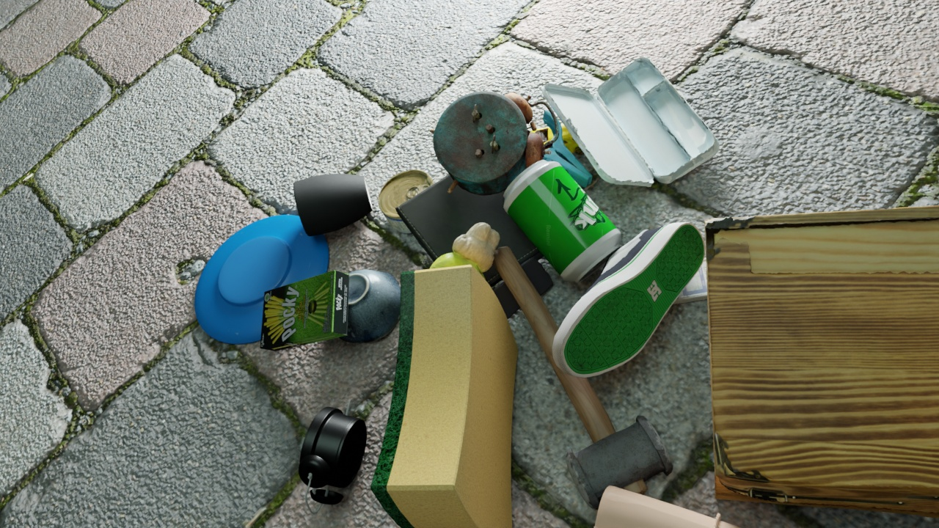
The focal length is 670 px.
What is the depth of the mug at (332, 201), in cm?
100.4
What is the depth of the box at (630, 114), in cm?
90.7
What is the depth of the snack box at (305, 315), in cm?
88.6
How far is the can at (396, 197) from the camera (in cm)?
96.8
